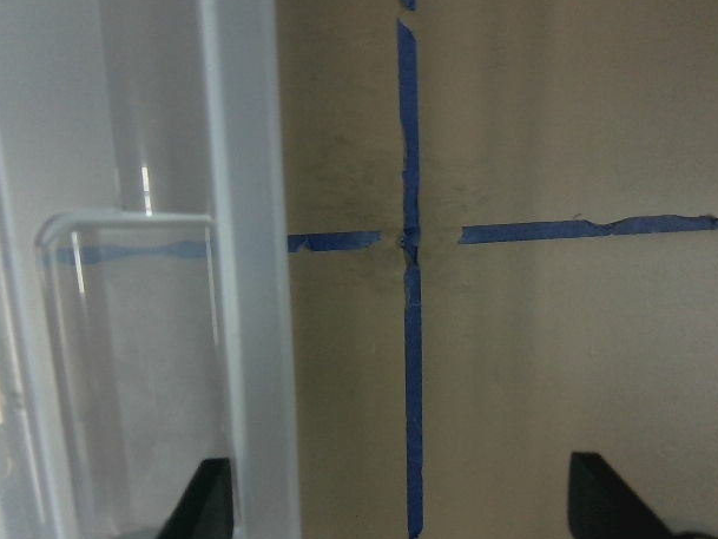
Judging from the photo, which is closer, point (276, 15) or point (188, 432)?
point (276, 15)

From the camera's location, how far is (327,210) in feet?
0.99

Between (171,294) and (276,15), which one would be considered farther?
(171,294)

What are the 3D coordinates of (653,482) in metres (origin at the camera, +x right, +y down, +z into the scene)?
(0.191, 0.139, 0.351)

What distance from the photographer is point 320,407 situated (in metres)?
0.33

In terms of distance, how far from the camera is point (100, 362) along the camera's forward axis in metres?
0.31

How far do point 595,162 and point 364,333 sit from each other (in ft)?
0.53

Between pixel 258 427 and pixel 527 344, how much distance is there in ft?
0.55

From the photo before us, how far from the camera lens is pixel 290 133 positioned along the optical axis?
29.0cm

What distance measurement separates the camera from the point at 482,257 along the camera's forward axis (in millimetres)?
311

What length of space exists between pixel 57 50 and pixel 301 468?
26.7 centimetres

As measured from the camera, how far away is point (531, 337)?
32.4 cm

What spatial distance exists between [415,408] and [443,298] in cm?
7.0

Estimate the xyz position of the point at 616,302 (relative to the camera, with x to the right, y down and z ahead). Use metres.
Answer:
(0.153, 0.020, 0.322)

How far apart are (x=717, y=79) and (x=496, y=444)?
0.24 meters

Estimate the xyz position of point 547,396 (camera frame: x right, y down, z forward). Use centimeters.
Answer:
(11.5, 7.8, 33.3)

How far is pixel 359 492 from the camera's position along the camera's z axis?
34.0cm

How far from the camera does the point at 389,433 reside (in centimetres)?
33.2

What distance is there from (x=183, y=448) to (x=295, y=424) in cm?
6.8

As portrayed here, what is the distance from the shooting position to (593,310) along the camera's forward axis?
0.32 meters

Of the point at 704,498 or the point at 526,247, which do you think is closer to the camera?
the point at 526,247
